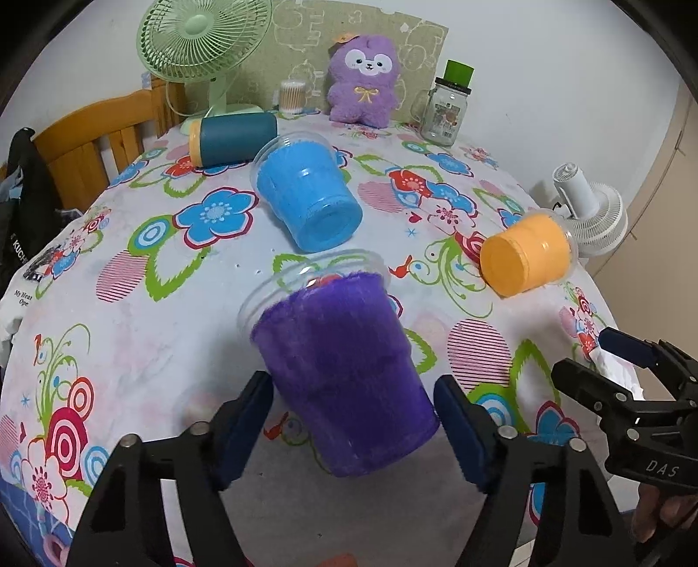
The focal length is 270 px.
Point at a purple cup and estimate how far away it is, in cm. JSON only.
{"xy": [340, 375], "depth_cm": 9.2}
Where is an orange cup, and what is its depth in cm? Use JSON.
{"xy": [526, 255], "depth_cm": 17.3}
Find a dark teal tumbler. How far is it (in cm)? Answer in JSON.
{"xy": [234, 138], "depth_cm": 24.9}
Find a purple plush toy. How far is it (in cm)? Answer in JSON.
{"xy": [364, 81], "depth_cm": 36.8}
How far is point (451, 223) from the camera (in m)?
0.266
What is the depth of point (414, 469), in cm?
12.2
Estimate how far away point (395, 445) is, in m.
0.090
